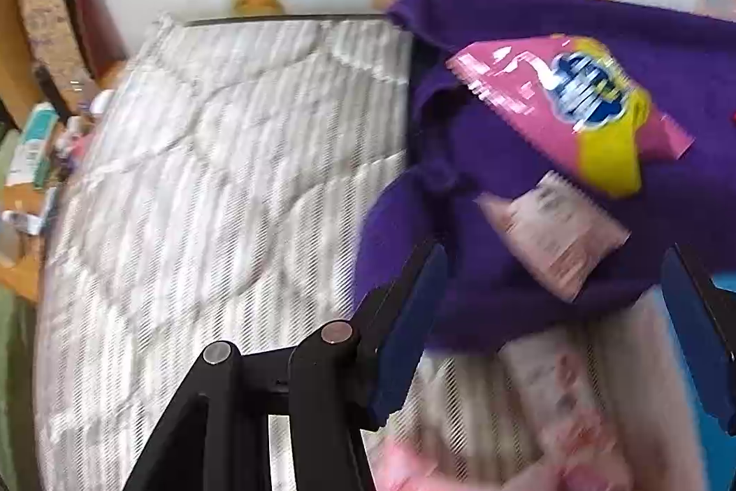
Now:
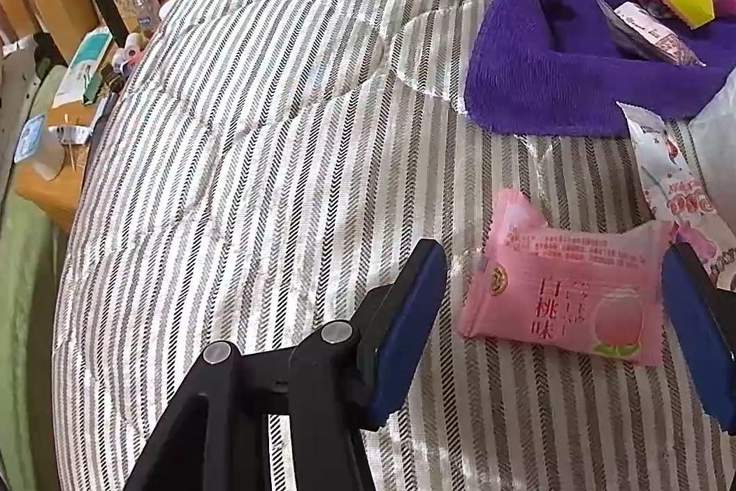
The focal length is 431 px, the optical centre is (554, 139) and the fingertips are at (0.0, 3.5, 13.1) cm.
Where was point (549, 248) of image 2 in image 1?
out of view
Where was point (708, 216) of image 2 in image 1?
[600, 454]
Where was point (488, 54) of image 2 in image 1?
[371, 266]
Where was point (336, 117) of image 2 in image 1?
[234, 324]
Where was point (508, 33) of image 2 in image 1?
[390, 245]
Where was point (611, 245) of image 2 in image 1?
out of view
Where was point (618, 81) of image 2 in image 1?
[508, 314]
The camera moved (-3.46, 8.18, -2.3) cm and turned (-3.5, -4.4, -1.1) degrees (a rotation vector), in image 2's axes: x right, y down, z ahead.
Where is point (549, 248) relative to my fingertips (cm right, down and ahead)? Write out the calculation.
In image 1: out of view, so can't triangulate
Depth ~ 13.9 cm
Right of the camera = (x - centre x) * depth / focal length = (549 - 554) * 13.9 / 431 = -0.2 cm
Down from the camera = (y - centre y) * depth / focal length = (248 - 139) * 13.9 / 431 = 3.5 cm
Offset = (right, down, depth) - fingertips = (-0.2, 3.5, 13.9) - (0.0, 3.5, 13.1) = (-0.2, 0.0, 0.8) cm
If I closed now, would that point be between the fingertips? maybe
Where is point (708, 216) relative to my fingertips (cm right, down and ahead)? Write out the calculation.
In image 1: (600, 454)
Lens distortion: too large to triangulate
Depth ~ 16.2 cm
Right of the camera ~ 6.1 cm
Down from the camera ~ 3.1 cm
Offset = (right, down, depth) - fingertips = (6.1, 3.1, 16.2) - (0.0, 3.5, 13.1) = (6.1, -0.4, 3.1) cm
If I closed now, would that point be between the fingertips? no
